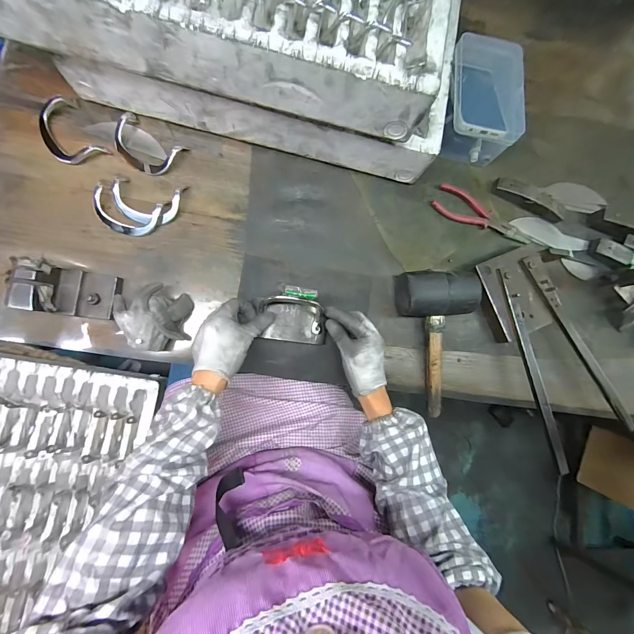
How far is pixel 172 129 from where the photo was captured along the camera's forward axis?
0.488 metres

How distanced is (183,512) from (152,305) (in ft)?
0.822

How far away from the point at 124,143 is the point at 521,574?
2096 mm

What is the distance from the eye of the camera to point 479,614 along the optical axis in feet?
0.956

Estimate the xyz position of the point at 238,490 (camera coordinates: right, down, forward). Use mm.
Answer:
(-108, 239, 423)

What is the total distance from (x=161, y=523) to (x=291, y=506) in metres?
0.147

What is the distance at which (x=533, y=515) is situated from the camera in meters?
1.410

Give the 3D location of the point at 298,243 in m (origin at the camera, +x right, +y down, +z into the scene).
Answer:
(-0.030, -0.119, 0.498)

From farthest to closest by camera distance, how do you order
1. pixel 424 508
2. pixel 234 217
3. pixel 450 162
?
pixel 450 162
pixel 234 217
pixel 424 508

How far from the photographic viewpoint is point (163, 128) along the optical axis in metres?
0.487

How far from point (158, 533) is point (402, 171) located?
0.572 metres

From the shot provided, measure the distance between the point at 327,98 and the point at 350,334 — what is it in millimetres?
301

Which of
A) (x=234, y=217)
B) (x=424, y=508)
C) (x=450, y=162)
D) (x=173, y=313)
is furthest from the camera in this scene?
(x=450, y=162)

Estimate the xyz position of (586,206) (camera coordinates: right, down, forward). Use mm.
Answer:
(514, -211, 589)

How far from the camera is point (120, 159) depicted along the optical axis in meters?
0.471

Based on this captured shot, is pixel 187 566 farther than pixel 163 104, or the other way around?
pixel 163 104

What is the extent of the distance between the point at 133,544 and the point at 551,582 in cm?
196.8

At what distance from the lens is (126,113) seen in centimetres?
46.5

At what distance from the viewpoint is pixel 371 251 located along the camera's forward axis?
20.30 inches

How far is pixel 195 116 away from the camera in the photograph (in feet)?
1.505

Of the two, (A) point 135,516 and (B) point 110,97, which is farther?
(B) point 110,97

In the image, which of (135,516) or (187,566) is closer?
(135,516)

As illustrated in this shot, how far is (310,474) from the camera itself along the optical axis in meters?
0.457
